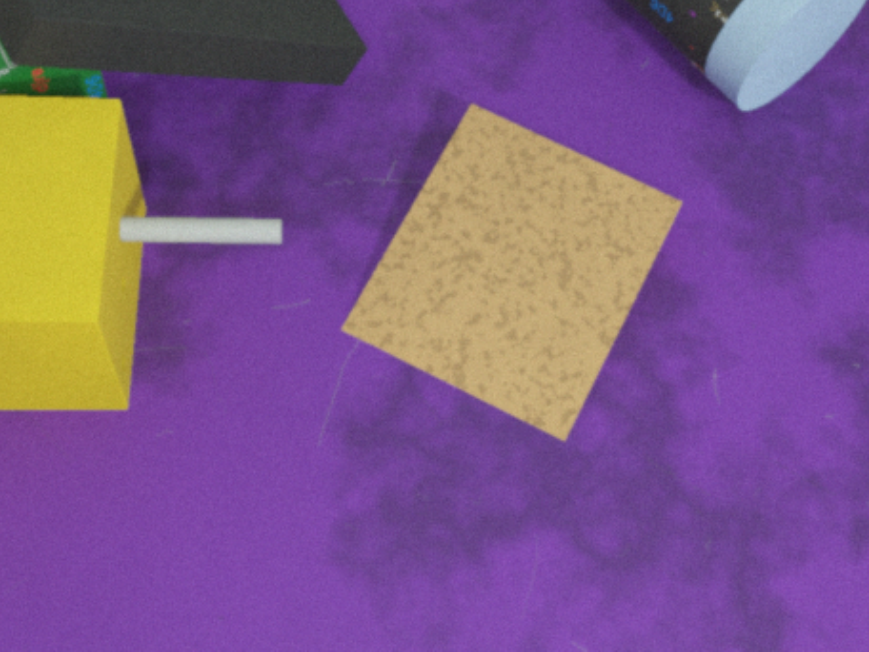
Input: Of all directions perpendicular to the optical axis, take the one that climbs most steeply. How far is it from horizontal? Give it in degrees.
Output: About 27°
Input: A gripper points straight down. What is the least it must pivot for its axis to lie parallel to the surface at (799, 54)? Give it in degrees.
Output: About 0°
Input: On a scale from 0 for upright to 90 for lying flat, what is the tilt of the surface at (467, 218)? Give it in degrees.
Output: About 81°
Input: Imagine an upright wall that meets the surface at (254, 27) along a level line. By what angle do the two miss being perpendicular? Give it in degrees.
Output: About 32°
